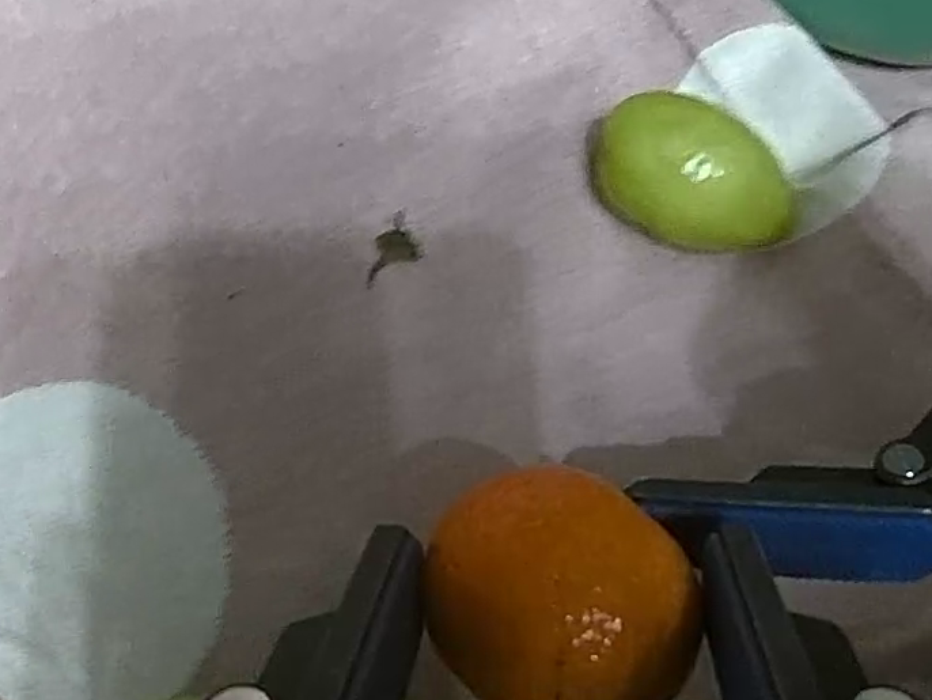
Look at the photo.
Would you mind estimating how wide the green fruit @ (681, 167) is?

3.5 cm

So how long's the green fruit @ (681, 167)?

5.3 cm

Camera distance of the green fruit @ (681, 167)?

18.7 cm

